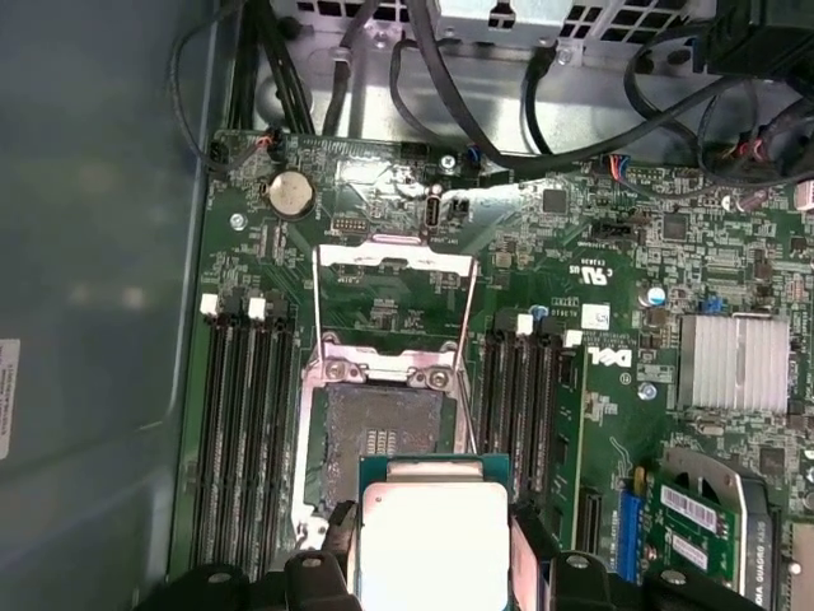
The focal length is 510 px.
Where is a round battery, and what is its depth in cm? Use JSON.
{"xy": [290, 195], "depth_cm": 23.0}
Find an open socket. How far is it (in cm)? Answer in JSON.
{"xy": [383, 420], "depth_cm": 22.8}
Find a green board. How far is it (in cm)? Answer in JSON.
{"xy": [611, 434], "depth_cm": 23.3}
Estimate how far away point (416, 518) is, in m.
0.146
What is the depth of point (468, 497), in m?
0.146
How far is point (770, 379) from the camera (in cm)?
22.3
